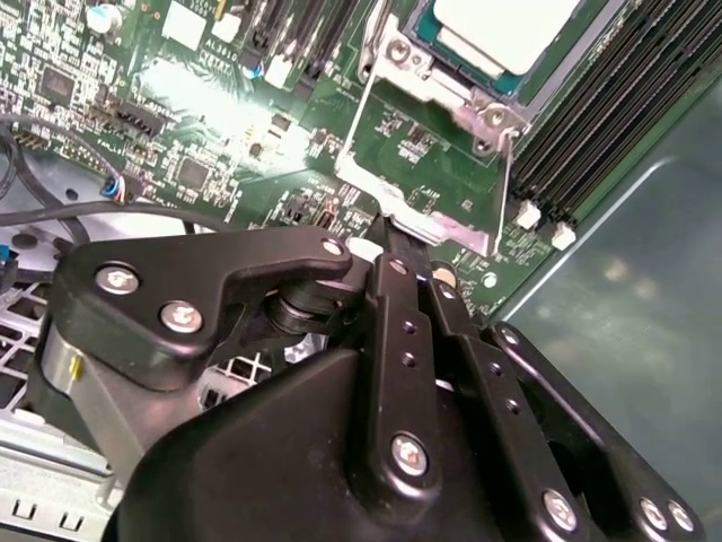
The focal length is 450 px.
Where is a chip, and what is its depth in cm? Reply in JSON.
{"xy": [56, 85], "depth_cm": 17.3}
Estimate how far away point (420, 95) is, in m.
0.17
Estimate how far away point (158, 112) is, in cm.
17.9
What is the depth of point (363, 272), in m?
0.12
